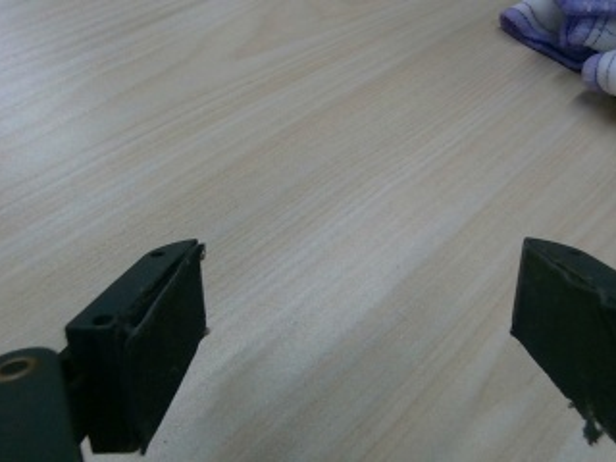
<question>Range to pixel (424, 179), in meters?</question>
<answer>about 0.167 m</answer>
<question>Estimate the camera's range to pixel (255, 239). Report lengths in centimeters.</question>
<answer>about 14.9 cm</answer>
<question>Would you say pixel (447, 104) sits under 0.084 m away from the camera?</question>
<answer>nope</answer>
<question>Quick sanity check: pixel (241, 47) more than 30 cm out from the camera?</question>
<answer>nope</answer>
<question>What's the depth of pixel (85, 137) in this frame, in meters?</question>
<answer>about 0.172 m</answer>
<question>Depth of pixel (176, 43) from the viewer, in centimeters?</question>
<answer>about 20.9 cm</answer>
